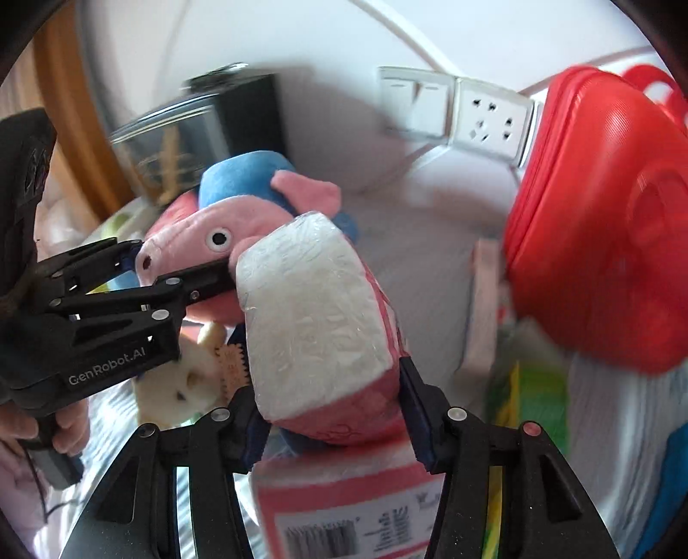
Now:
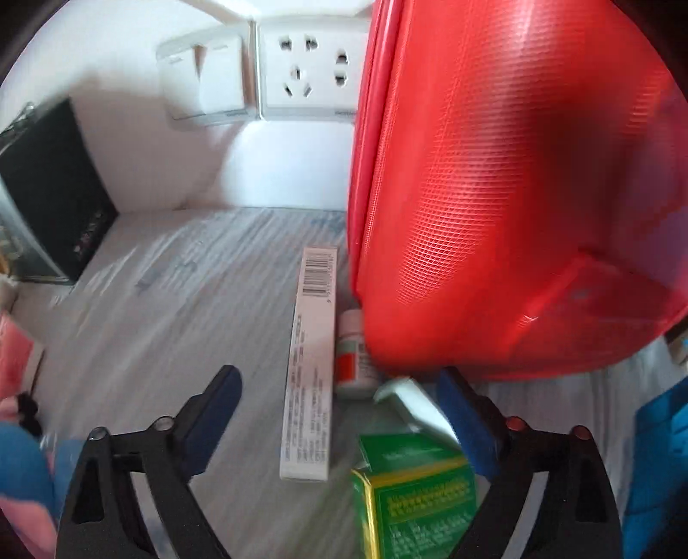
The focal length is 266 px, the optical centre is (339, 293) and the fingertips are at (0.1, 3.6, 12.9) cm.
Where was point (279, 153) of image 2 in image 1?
[452, 174]
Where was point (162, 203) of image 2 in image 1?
[344, 185]
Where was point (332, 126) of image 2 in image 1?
[493, 165]
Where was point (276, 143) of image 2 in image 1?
[452, 167]
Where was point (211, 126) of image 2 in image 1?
[409, 140]
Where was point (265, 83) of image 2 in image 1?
[459, 124]
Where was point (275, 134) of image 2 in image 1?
[453, 159]
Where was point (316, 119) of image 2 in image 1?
[485, 158]
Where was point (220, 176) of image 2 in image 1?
[403, 178]
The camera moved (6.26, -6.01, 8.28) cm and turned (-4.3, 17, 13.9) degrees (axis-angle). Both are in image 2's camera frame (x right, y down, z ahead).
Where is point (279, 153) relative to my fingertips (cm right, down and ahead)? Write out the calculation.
In image 1: (452, 174)
Lens distortion: too large to triangulate
Estimated depth ≈ 19.8 cm
Right of the camera ≈ -5.0 cm
Down from the camera ≈ -11.8 cm
Offset = (right, down, depth) − fingertips = (-5.0, -11.8, 19.8) − (0.1, 3.6, 12.9) = (-5.1, -15.4, 6.9) cm
Would closing now pinch that exact spot? no
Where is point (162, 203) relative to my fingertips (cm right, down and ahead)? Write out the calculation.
In image 1: (344, 185)
Lens distortion: too large to triangulate
Estimated depth ≈ 23.4 cm
Right of the camera ≈ -19.5 cm
Down from the camera ≈ -10.0 cm
Offset = (right, down, depth) − fingertips = (-19.5, -10.0, 23.4) − (0.1, 3.6, 12.9) = (-19.6, -13.6, 10.5) cm
Would closing now pinch that exact spot? no
